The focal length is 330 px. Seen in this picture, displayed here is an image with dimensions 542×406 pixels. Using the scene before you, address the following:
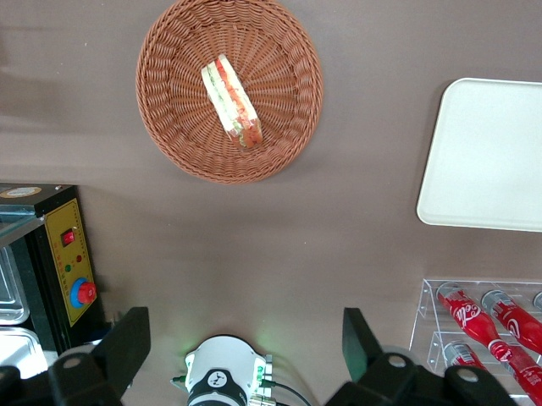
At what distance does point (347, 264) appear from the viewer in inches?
26.57

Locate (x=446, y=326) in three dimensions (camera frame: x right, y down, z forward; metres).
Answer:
(0.372, 0.257, 0.701)

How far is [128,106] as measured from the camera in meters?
0.575

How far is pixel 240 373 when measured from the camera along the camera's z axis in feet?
2.209

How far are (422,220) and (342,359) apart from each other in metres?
0.378

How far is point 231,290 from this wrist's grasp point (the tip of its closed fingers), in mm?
561

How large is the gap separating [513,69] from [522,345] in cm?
49.8

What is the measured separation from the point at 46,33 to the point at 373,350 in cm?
67.9

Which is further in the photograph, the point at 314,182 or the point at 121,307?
the point at 121,307

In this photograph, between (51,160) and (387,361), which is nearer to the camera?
(387,361)

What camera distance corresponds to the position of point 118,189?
0.630 meters

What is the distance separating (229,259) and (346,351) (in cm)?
55.6

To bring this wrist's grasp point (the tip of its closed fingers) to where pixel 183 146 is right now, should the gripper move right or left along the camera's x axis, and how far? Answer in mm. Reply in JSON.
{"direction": "left", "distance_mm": 146}

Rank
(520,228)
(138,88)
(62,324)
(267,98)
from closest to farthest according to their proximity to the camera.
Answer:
(138,88) → (267,98) → (62,324) → (520,228)

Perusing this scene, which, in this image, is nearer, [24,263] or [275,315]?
[24,263]

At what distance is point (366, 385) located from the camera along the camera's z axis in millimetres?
91

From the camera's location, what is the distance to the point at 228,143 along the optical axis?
0.585 meters

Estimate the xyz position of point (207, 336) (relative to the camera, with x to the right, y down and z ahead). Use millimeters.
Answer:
(-152, 296, 752)

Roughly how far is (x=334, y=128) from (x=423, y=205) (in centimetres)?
22.8

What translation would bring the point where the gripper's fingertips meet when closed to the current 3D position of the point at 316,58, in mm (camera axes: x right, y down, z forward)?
(77, -279, 334)

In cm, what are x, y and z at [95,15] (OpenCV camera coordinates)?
(-28.8, -31.0, 52.7)

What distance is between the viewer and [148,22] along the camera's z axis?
529 millimetres

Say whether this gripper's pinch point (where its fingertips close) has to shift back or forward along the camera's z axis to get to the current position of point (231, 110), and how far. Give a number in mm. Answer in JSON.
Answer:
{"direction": "forward", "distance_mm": 305}

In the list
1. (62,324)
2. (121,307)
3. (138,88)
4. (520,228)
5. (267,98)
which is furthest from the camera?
(121,307)

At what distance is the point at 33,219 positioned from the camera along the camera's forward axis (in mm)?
513

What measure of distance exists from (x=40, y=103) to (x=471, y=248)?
33.66 inches

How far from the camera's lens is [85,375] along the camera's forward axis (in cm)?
9.9
